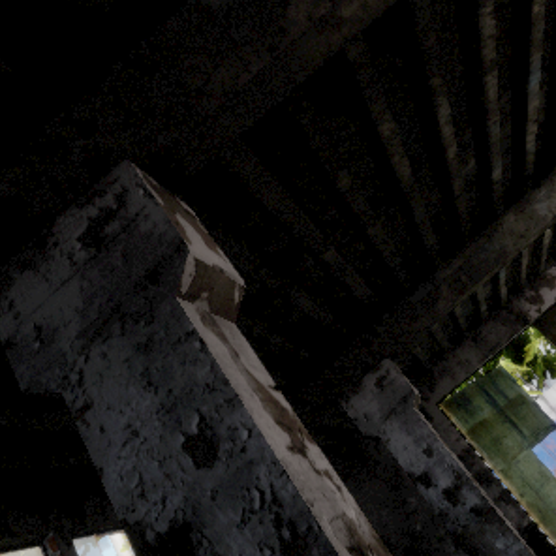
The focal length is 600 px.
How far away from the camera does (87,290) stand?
2330 mm

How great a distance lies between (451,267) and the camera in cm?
787

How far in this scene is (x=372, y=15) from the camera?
2640mm

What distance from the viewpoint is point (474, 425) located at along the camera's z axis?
1386 centimetres

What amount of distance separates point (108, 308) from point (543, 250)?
1112cm

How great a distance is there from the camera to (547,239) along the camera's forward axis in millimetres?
11223

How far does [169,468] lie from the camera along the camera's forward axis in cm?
204

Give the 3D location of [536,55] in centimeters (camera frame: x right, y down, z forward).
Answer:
(233, -203, 524)

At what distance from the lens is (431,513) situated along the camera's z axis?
43.1 ft

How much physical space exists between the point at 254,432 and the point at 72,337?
32.0 inches

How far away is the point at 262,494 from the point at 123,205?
1185mm

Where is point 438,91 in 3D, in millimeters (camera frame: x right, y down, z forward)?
(1289, -1528, 4701)

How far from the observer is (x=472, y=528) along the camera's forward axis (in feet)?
23.5

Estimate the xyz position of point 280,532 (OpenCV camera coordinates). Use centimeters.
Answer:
(0, 72, 188)

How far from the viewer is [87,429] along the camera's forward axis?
7.15 feet
